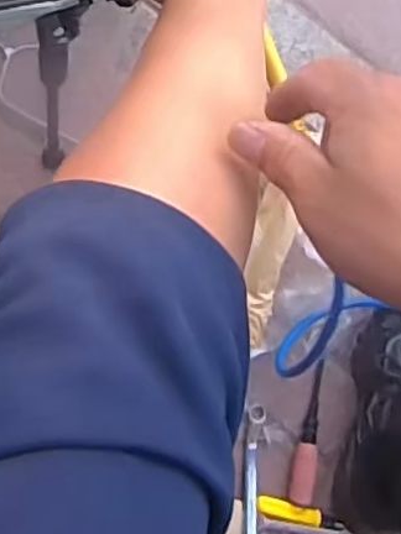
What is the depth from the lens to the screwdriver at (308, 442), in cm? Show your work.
Edge pixels: (321, 358), (302, 507)
Physical span across the view ≈ 16.9 cm
Apparent span = √((321 − 302)² + (507 − 358)²) = 150 px
Focal length ≈ 740 px
Depth = focal length × physical span ÷ apparent span = 740 × 16.9 ÷ 150 = 83.4 cm
